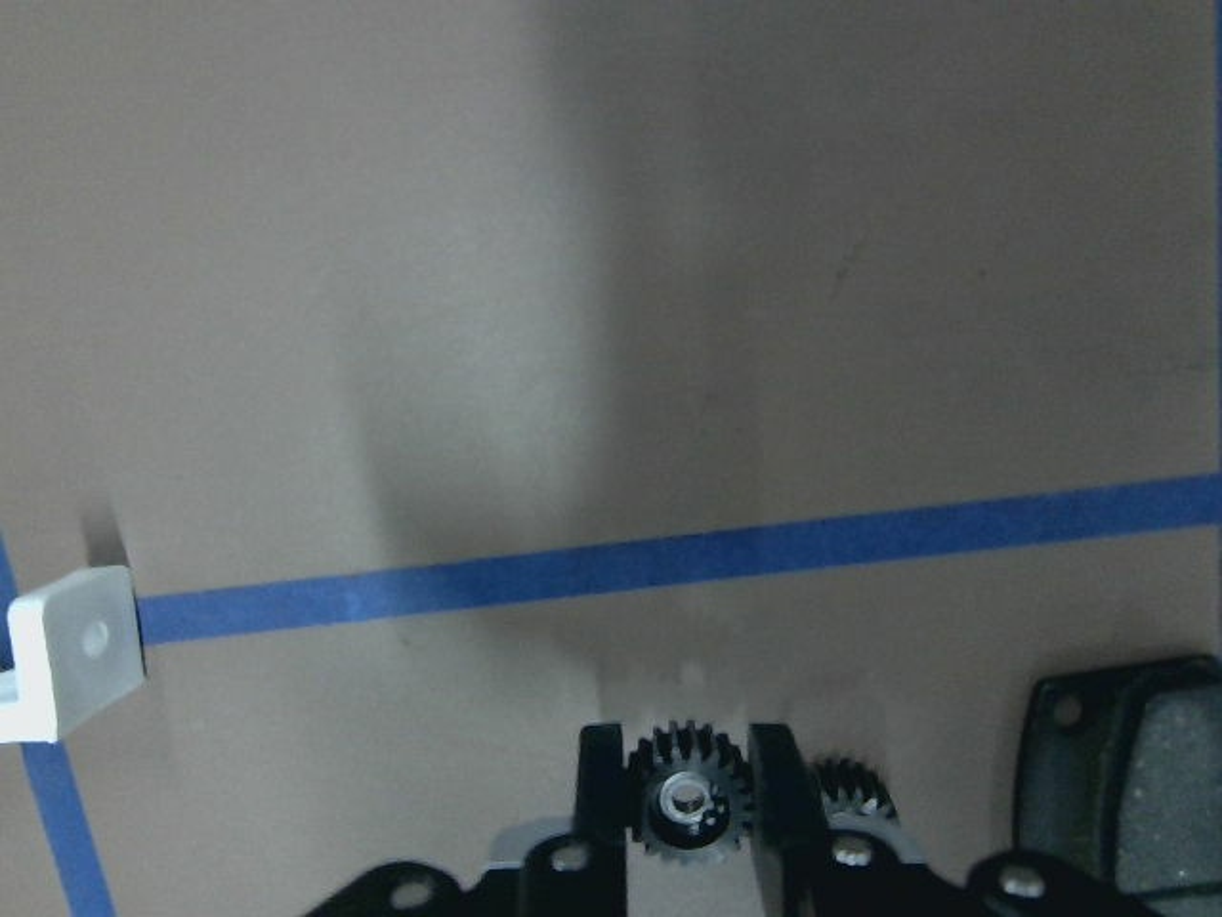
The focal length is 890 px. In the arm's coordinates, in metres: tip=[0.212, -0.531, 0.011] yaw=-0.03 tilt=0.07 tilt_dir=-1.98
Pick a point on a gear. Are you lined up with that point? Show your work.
Gear: pixel (688, 805)
Where the gripper would land: (684, 779)
Error right in the image ≈ 0.001 m
Error up in the image ≈ 0.002 m
Image right, in the arm's axes = (cos(yaw), sin(yaw)) = (cos(-0.03), sin(-0.03)) = (1.000, -0.030)
Image up, in the arm's axes = (-sin(yaw), cos(yaw)) = (0.030, 1.000)
Move = error right * image right + error up * image up = 0.001 * (1.000, -0.030) + 0.002 * (0.030, 1.000) = (0.001, 0.002) m
Target = tip + move = (0.212, -0.531) + (0.001, 0.002) = (0.213, -0.529) m
Length of the move = sqrt(0.001^2 + 0.002^2) = 0.002 m
Lined up (within 0.02 m)? 0.002 < 0.02, so yes
